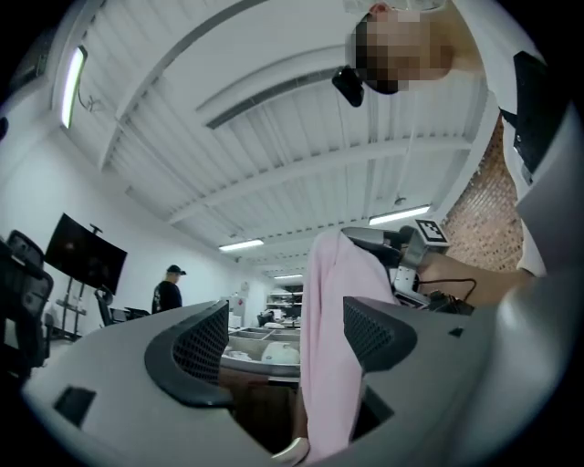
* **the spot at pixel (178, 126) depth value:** 112 centimeters.
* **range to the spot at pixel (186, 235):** 289 centimeters.
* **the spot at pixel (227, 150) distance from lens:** 150 centimeters.
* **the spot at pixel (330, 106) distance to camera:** 109 centimeters.
